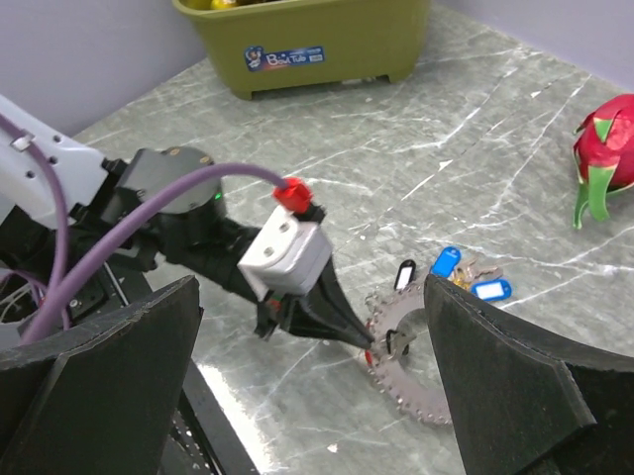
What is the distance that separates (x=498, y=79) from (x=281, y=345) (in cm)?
52.5

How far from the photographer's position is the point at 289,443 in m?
0.396

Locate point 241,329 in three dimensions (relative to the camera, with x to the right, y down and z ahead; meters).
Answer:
(-0.099, 0.112, 0.466)

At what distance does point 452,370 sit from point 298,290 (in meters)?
0.146

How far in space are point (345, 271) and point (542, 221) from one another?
0.253 meters

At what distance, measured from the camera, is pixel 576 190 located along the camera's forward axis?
495 millimetres

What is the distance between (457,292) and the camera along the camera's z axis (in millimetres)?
120

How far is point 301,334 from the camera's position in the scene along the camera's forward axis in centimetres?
35.7

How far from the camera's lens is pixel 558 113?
0.563 m

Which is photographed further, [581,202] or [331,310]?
[581,202]

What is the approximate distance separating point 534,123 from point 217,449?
1.936 feet

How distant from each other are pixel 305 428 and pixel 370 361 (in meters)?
0.098

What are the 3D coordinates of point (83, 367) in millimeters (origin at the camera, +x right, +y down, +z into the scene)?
(-49, 27, 79)

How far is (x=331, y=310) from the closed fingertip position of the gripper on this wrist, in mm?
186

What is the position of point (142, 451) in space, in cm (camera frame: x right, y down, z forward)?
(-4.8, 5.8, 10.2)

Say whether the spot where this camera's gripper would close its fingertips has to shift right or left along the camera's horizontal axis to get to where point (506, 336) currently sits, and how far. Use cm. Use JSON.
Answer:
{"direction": "right", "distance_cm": 4.6}

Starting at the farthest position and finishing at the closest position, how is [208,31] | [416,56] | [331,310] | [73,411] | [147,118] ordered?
1. [147,118]
2. [416,56]
3. [208,31]
4. [331,310]
5. [73,411]

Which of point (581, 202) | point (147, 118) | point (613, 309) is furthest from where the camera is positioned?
point (147, 118)

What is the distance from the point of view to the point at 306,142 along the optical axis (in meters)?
0.604

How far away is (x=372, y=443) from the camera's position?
1.261 ft

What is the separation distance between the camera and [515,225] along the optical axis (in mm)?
483

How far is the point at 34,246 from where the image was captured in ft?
1.522

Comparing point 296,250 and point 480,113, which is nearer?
point 296,250

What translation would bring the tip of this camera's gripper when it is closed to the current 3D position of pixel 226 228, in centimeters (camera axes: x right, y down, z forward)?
(-7.4, -2.4, 16.5)

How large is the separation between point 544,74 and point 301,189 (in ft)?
1.825

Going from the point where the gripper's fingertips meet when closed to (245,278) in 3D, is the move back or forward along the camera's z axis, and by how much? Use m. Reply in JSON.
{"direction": "forward", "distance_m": 0.162}

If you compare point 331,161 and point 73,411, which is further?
point 331,161
